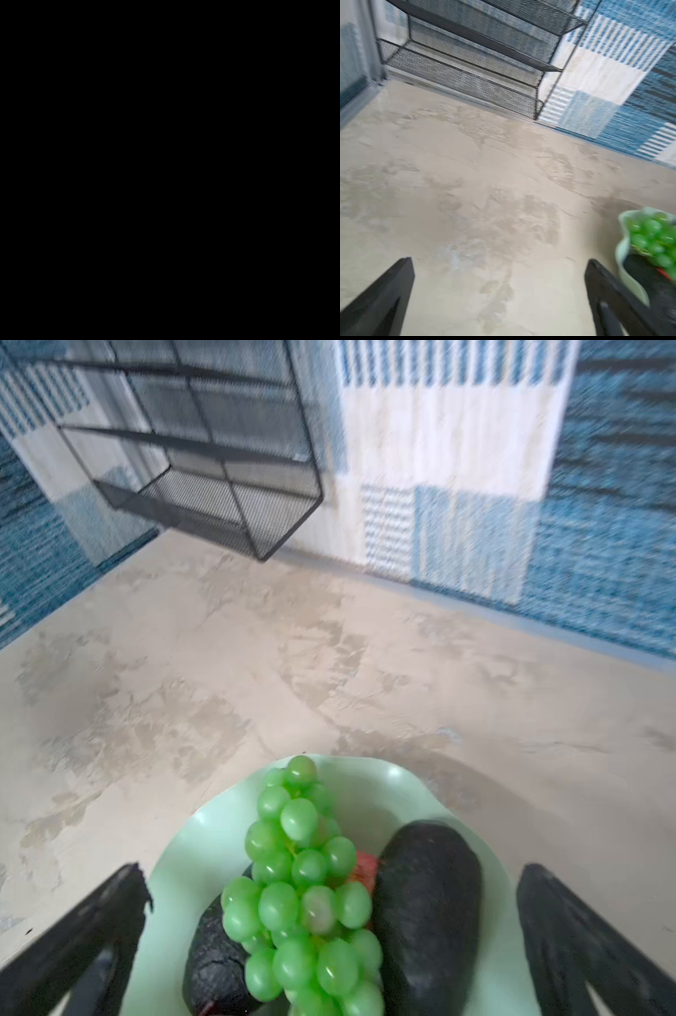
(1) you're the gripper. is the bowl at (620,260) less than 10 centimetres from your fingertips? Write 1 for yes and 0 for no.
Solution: 0
